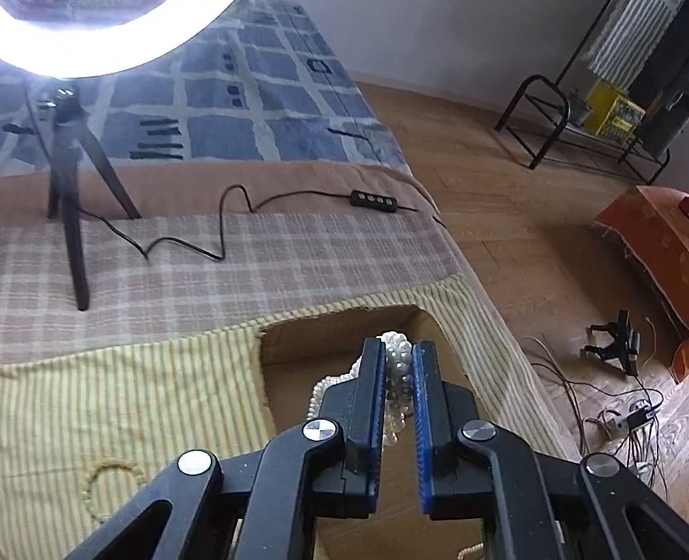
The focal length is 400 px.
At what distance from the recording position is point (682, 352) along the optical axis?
108.5cm

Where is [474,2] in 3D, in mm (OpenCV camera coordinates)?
(545, -1231, 1405)

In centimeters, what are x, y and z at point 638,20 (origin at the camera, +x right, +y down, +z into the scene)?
(131.3, -118.1, 117.6)

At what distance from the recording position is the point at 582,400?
0.881m

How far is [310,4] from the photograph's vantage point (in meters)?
1.284

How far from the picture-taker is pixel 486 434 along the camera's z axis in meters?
0.077

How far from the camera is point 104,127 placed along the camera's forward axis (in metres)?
0.514

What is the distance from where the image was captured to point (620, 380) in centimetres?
96.5

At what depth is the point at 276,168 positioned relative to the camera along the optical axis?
54.8 centimetres

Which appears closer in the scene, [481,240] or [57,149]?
[57,149]

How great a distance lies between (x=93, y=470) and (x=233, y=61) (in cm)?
81.4

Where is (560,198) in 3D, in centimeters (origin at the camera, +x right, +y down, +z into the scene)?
(94.6, -35.2, 156.7)

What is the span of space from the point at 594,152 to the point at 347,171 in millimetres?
2419

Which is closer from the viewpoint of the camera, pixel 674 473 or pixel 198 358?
pixel 198 358

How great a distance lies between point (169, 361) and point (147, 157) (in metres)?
0.321

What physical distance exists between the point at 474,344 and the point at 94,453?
40.8cm

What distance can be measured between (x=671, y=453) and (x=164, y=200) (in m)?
1.398

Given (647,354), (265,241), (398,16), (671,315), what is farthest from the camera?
(398,16)

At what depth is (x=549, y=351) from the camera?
957mm

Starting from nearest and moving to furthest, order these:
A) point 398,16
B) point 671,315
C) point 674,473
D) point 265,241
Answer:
1. point 265,241
2. point 674,473
3. point 671,315
4. point 398,16

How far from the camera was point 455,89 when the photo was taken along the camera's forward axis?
1.816 meters

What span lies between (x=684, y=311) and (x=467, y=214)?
958 millimetres
